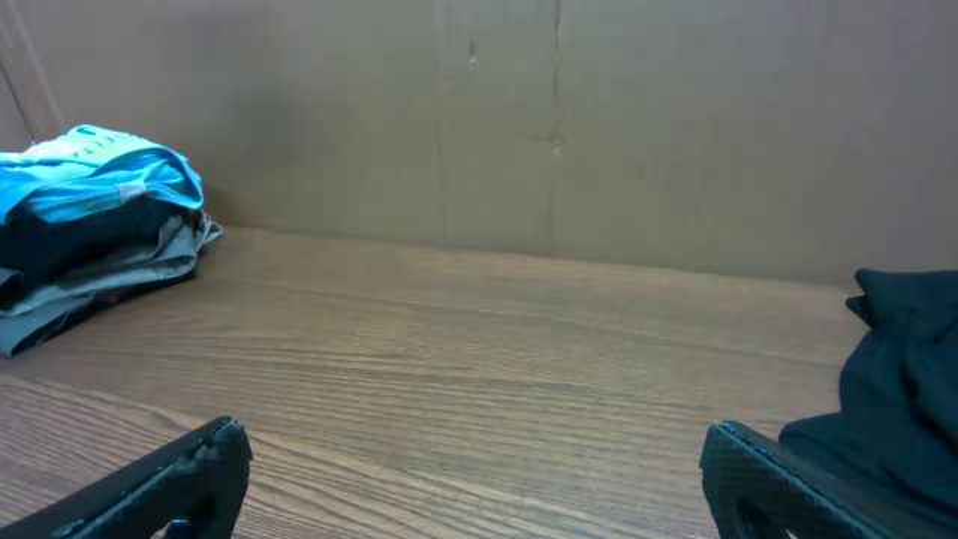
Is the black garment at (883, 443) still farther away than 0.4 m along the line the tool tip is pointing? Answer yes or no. No.
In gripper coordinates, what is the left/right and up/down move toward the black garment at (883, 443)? Move the gripper 0.273 m right and 0.170 m down.
